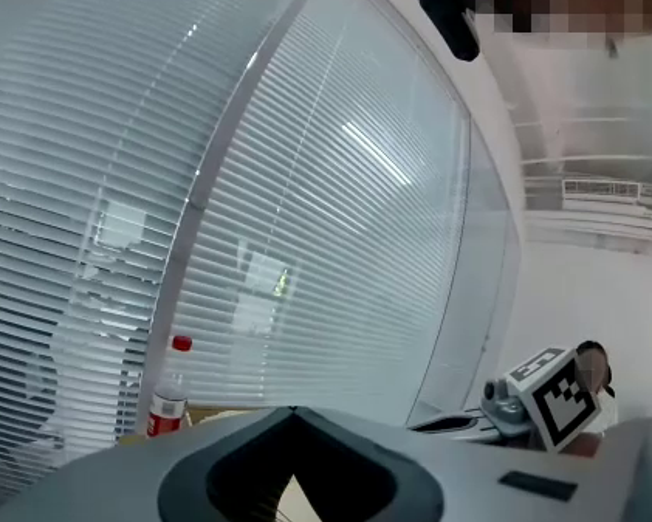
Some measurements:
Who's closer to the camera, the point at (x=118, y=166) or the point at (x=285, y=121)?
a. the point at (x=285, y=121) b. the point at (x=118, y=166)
b
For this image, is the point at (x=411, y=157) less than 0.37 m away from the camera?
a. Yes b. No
b
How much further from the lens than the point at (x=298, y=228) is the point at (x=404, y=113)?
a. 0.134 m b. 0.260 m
b
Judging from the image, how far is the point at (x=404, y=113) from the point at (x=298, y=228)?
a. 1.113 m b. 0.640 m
b
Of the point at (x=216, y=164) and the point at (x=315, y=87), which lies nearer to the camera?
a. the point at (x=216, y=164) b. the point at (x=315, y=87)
a
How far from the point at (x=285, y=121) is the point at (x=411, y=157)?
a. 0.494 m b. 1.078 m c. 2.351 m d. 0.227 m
a
